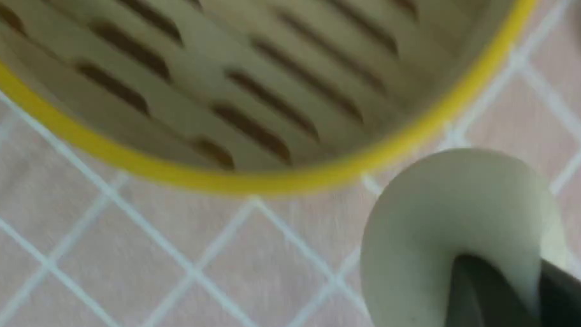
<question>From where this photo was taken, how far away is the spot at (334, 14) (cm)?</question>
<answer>23.3 centimeters</answer>
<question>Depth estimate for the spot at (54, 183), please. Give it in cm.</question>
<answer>25.1 centimeters</answer>
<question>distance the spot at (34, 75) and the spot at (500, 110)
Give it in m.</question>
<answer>0.200 meters</answer>
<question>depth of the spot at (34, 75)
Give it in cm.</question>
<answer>21.0 centimeters</answer>
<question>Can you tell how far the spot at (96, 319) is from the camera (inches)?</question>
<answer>10.1 inches</answer>
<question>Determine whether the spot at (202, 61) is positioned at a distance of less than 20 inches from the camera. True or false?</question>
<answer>true</answer>
